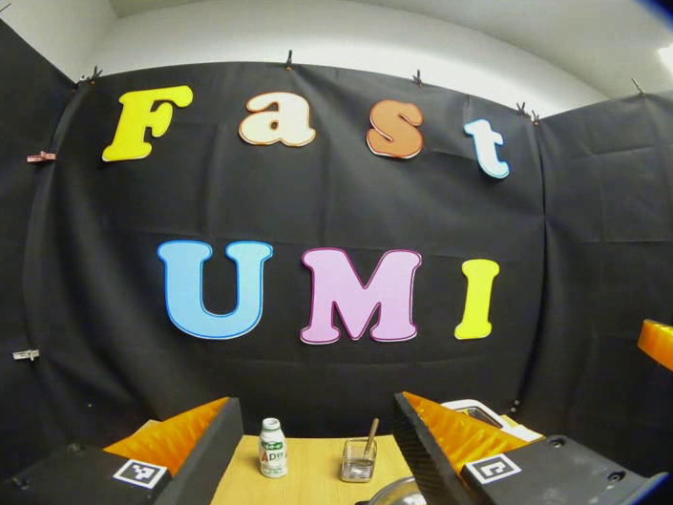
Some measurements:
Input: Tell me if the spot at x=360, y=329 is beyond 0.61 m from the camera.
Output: Yes
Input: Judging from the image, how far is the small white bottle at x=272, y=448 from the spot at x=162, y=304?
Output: About 0.523 m
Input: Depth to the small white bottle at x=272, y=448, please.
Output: About 0.506 m
